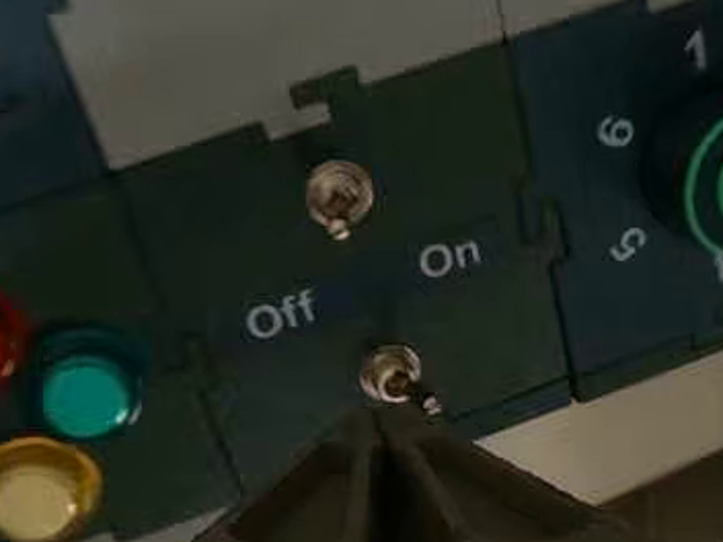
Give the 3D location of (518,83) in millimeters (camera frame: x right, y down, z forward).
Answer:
(38, -46, 221)

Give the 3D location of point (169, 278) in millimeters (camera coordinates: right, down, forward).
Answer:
(-47, 2, 216)

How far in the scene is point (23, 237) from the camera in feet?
0.666

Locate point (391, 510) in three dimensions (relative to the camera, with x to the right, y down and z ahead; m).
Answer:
(0.004, 0.034, 0.124)

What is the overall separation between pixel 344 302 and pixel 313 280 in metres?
0.011

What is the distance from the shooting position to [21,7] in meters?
0.185

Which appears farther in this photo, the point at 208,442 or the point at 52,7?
the point at 208,442

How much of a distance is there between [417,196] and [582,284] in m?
0.056

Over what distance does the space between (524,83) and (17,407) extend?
0.149 meters

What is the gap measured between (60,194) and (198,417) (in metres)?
0.070

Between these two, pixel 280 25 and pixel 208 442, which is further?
pixel 208 442

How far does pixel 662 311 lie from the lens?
25.6 centimetres

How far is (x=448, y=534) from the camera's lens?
0.094 m

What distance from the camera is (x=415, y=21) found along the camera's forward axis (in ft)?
0.685

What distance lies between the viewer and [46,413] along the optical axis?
0.213 m

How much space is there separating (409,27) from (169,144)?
0.204ft

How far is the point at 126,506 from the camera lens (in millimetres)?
239

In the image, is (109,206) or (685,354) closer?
(109,206)

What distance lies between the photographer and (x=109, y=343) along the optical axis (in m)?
0.217

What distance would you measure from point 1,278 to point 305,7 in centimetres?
9.4

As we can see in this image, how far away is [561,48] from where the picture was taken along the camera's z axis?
220 millimetres
